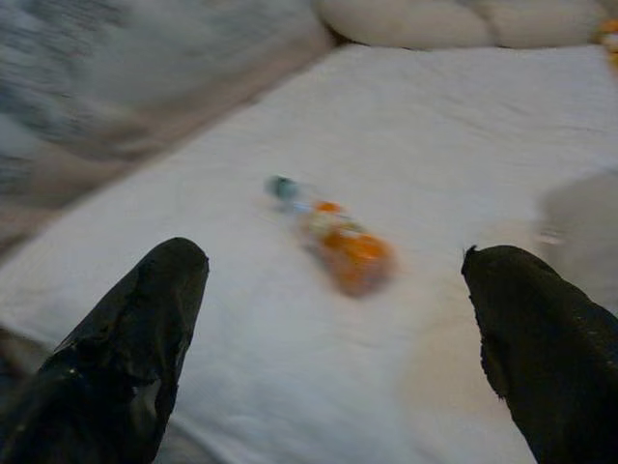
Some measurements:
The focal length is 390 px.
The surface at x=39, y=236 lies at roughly 502 mm from the camera.
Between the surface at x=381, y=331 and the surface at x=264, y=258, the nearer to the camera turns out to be the surface at x=381, y=331.
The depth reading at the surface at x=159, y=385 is 67 mm.
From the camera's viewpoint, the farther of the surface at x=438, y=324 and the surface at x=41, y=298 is the surface at x=41, y=298.
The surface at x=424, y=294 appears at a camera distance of 363 mm.
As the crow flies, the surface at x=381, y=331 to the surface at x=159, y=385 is 290 mm.
